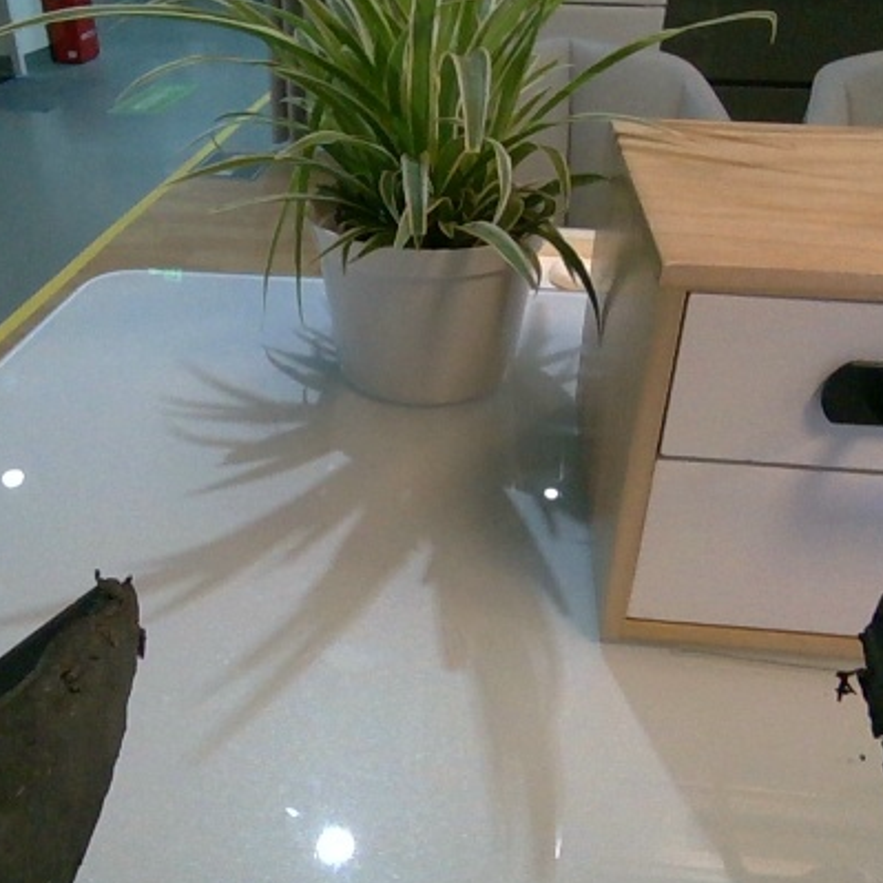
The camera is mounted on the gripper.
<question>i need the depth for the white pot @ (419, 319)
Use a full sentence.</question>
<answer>The white pot @ (419, 319) has a depth from the camera of 60.4cm.</answer>
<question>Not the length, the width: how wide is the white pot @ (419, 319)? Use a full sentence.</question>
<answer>Width-wise, the white pot @ (419, 319) comes in at 13.9cm.</answer>
